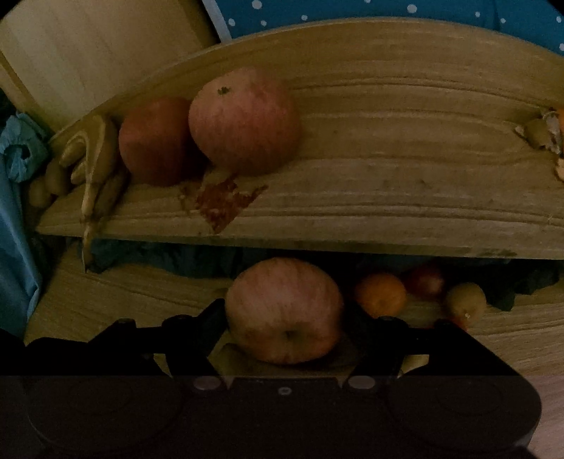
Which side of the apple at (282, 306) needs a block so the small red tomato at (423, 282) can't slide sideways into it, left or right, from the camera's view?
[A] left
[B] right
B
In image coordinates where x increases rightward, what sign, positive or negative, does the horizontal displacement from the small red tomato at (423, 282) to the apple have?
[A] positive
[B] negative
B
